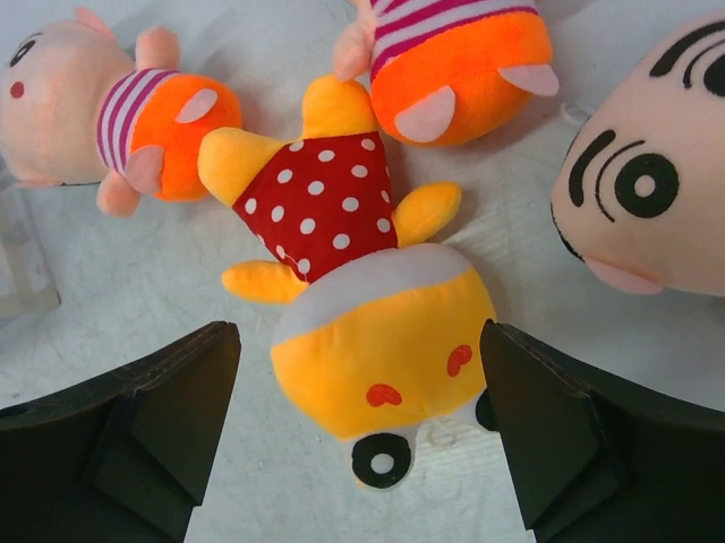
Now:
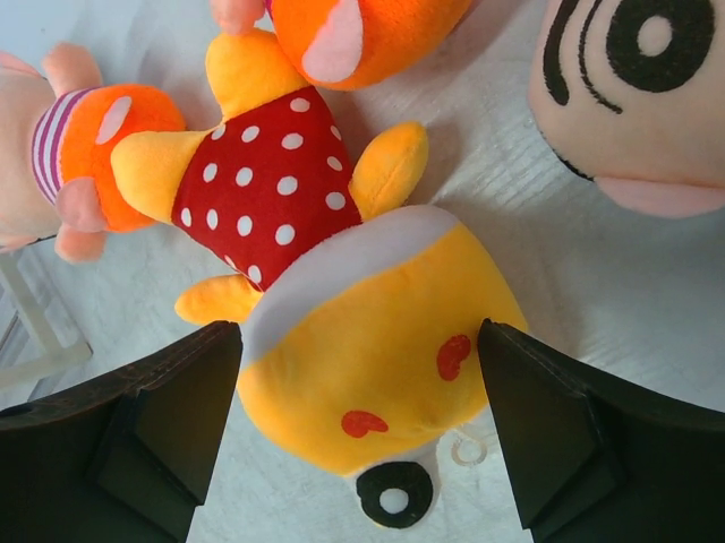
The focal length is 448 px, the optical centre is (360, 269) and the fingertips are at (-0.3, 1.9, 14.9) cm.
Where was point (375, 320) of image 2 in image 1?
[412, 321]
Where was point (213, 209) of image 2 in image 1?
[281, 206]
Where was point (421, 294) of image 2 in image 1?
[447, 310]
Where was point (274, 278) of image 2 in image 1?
[322, 273]
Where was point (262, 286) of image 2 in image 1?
[308, 277]
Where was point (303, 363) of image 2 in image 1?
[348, 341]
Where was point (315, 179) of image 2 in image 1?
[372, 204]
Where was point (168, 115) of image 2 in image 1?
[235, 113]
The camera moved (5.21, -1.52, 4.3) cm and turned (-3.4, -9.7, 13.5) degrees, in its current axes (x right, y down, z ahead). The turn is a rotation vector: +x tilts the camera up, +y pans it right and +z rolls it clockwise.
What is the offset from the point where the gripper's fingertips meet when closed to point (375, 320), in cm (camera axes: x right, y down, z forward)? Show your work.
Same point in image 1: (412, 321)
Lens distortion: small
Without the rotation = (412, 321) rotated by (3.4, 9.7, -13.5) degrees = (498, 273)
Shift in x = 498 − 375 = 123 px
Pixels from centre = 498 − 360 = 138 px
Depth = (focal length × move right − pixels from centre × move ahead) ÷ shift = (448 × 5.21 − 138 × 4.3) ÷ 123 = (2334.08 − 593.4) ÷ 123 = 1740.68 ÷ 123 = 14.2 cm
Right of the camera = (x − centre x) × depth ÷ focal length = (375 − 360) × 14.2 ÷ 448 = 0.5 cm
Down from the camera = (y − centre y) × depth ÷ focal length = (320 − 269) × 14.2 ÷ 448 = 1.6 cm
Offset = (right, down, depth) − fingertips = (0.5, 1.6, 14.2) − (-0.3, 1.9, 14.9) = (0.8, -0.3, -0.7) cm
Between the fingers? yes
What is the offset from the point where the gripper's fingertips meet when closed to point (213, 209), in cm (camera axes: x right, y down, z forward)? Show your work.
Same point in image 1: (281, 206)
Lens distortion: small
Without the rotation = (281, 206) rotated by (3.4, 9.7, -13.5) degrees = (341, 191)
Shift in x = 341 − 213 = 128 px
Pixels from centre = 341 − 360 = -19 px
Depth = (focal length × move right − pixels from centre × move ahead) ÷ shift = (448 × 5.21 − (-19) × 4.3) ÷ 128 = (2334.08 − (-81.7)) ÷ 128 = 2415.78 ÷ 128 = 18.9 cm
Right of the camera = (x − centre x) × depth ÷ focal length = (213 − 360) × 18.9 ÷ 448 = -6.2 cm
Down from the camera = (y − centre y) × depth ÷ focal length = (209 − 269) × 18.9 ÷ 448 = -2.5 cm
Offset = (right, down, depth) − fingertips = (-6.2, -2.5, 18.9) − (-0.3, 1.9, 14.9) = (-5.9, -4.4, 4.0) cm
Between the fingers? no
